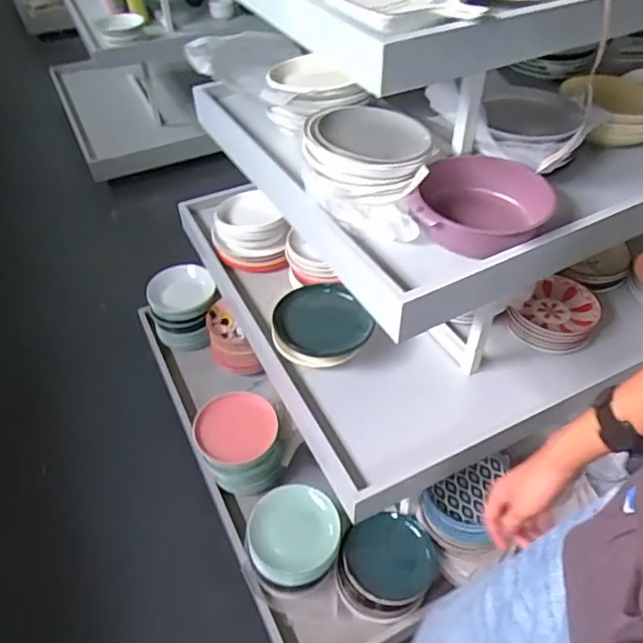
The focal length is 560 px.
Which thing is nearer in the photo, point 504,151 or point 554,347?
point 504,151

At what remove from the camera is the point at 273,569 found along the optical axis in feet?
3.70

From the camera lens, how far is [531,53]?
73.7 cm

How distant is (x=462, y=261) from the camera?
82.4 centimetres

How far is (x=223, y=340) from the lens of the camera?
5.284 feet

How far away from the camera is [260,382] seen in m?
1.60

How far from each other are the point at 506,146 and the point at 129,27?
2218 mm

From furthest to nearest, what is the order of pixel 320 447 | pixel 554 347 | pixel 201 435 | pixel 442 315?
1. pixel 201 435
2. pixel 554 347
3. pixel 320 447
4. pixel 442 315

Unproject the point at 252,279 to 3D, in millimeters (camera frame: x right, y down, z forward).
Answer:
(-171, -103, 1385)

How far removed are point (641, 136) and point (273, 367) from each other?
0.82 m

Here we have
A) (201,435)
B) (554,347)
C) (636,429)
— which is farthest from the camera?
(201,435)

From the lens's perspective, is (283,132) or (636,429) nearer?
(636,429)

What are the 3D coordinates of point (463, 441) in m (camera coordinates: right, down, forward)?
(0.258, 0.218, 1.020)

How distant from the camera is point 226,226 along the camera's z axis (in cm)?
131.7

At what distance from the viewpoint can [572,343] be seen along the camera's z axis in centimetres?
116.5

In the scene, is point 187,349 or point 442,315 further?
point 187,349

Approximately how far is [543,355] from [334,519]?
0.55m

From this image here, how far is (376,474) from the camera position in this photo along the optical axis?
3.243ft

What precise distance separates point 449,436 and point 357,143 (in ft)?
1.82

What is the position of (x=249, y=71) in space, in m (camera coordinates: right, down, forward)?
(-0.146, -0.509, 1.145)

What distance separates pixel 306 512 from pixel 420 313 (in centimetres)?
57.2

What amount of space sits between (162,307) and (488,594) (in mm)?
1221

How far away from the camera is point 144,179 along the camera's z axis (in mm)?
2580
